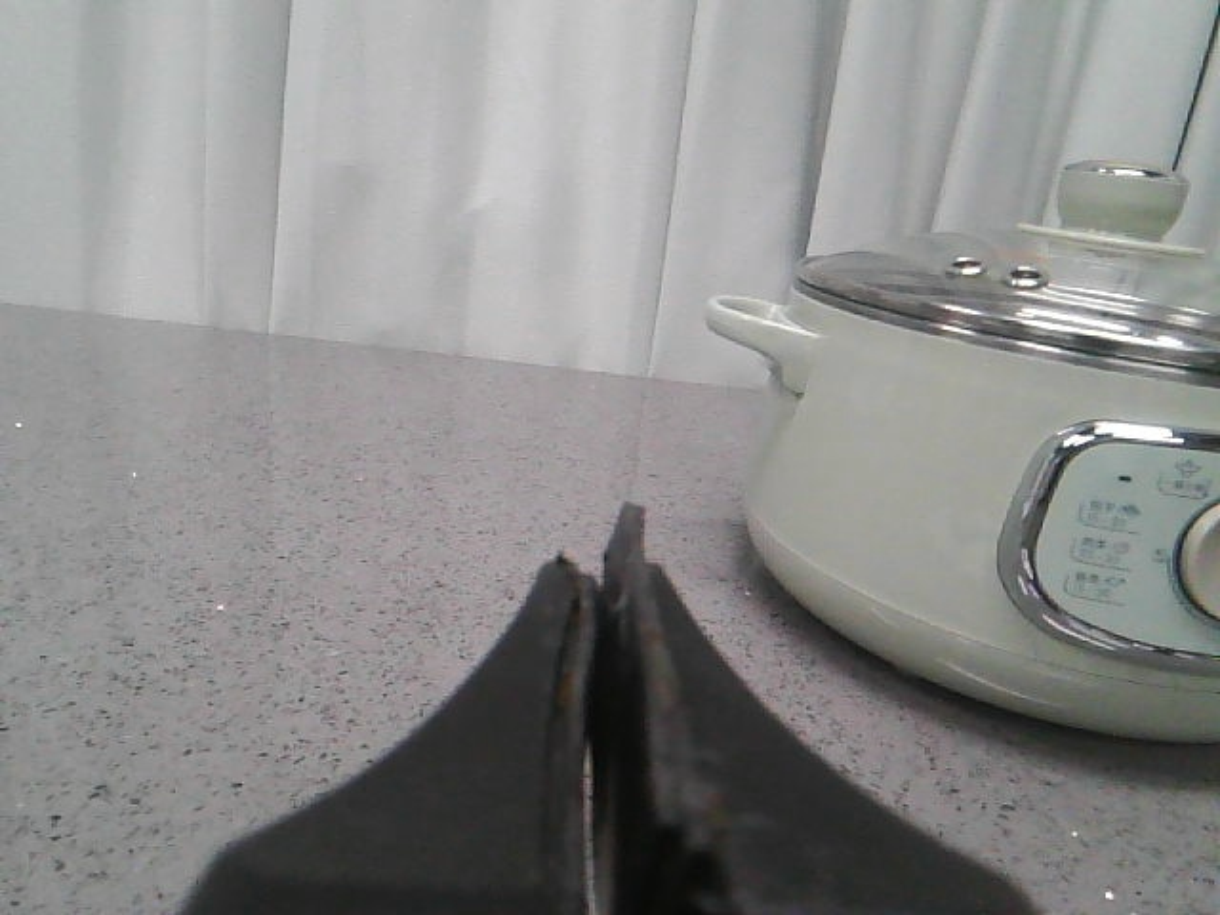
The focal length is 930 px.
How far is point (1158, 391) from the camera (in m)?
0.278
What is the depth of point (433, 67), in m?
0.725
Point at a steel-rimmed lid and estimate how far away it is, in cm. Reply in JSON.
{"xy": [1030, 294], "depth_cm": 30.8}
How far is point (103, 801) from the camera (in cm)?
24.2
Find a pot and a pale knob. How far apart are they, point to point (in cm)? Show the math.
Pot: pixel (954, 479), depth ~ 30.7 cm
Pale knob: pixel (1123, 197), depth ~ 35.9 cm
Offset in the image plane ~ 13.3 cm
Depth offset = 35.9 - 30.7 = 5.2 cm
Total distance = sqrt(offset in the image plane**2 + depth offset**2) = sqrt(13.3**2 + 5.2**2) = 14.3 cm
